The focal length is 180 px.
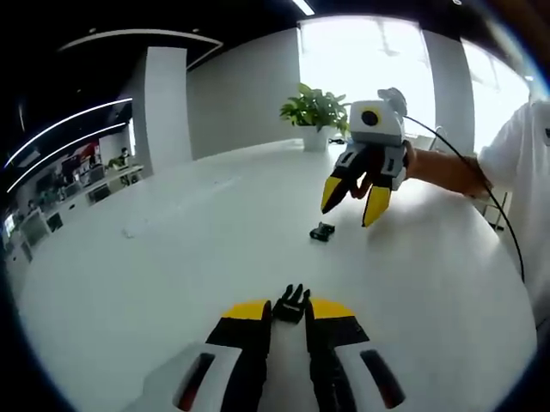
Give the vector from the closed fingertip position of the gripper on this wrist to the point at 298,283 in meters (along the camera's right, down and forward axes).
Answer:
(0.016, 0.008, 0.024)

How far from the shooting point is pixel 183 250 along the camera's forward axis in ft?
0.64

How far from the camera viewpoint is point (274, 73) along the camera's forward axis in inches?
72.95

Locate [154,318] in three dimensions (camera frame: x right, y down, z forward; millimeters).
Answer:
(-110, 88, 108)

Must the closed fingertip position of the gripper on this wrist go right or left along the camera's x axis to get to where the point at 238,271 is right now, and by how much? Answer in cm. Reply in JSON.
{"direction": "left", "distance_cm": 4.0}

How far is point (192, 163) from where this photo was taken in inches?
32.14

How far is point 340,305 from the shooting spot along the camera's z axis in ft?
0.31

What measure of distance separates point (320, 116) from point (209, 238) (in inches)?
30.29

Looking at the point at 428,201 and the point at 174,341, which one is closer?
the point at 174,341

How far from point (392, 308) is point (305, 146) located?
889mm

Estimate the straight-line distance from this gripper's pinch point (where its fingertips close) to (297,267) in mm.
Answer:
46

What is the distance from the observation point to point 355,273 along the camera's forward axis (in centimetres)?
15.3

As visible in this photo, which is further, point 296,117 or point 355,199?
point 296,117

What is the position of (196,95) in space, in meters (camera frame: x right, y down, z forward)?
(-1.544, -2.150, 2.462)

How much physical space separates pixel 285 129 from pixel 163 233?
228.7 centimetres

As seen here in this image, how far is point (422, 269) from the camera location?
140 mm

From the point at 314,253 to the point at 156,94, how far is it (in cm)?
266.0

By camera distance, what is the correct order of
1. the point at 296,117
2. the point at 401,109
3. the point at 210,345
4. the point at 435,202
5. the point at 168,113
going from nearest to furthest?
1. the point at 210,345
2. the point at 401,109
3. the point at 435,202
4. the point at 296,117
5. the point at 168,113

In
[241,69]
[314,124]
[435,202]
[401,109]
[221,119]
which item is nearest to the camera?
[401,109]

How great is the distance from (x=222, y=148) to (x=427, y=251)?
304.7 cm

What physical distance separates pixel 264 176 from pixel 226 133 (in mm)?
2581

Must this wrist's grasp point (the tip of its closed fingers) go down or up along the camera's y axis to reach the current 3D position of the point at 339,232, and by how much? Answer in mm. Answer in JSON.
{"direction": "up", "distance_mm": 30}

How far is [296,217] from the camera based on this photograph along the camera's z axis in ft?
0.83

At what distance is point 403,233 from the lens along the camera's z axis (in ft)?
0.65

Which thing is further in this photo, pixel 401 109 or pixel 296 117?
pixel 296 117

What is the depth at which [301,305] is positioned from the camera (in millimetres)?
123

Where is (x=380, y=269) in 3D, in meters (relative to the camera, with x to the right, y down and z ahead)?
(0.094, 0.052, 0.152)
